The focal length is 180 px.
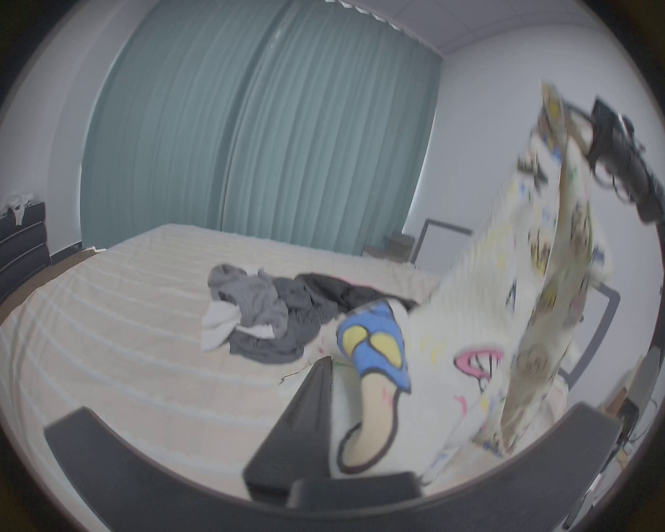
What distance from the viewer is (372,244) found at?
71.37 inches

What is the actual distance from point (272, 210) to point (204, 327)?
1181 millimetres

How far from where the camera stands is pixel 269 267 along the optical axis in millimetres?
754

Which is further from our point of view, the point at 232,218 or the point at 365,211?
the point at 365,211

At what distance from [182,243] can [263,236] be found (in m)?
0.713

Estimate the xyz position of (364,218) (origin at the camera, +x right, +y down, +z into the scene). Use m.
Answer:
(0.308, -0.439, 1.638)

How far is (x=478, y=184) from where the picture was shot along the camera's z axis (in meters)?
0.991

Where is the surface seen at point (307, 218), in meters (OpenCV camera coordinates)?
(-0.205, -0.390, 1.463)

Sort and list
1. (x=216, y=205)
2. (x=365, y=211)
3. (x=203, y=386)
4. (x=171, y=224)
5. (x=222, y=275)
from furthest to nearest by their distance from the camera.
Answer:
(x=365, y=211) > (x=216, y=205) > (x=171, y=224) > (x=222, y=275) > (x=203, y=386)

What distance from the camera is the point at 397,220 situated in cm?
174.6

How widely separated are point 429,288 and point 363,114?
1457mm

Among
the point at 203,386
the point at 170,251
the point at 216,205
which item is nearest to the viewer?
the point at 203,386

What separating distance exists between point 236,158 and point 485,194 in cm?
179.1

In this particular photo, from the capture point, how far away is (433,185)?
140.3 cm

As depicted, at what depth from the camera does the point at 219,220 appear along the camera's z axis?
1.244 m

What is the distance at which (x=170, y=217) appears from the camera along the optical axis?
3.682ft

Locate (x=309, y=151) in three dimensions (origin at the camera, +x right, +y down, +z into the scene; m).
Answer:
(-0.178, -0.886, 1.252)

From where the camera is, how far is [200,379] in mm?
235

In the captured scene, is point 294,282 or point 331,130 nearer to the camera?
point 294,282

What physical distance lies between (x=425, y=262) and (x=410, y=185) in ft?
2.640

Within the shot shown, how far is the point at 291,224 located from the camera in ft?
4.706

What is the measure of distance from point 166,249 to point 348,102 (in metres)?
1.629

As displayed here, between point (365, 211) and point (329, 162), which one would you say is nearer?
point (329, 162)
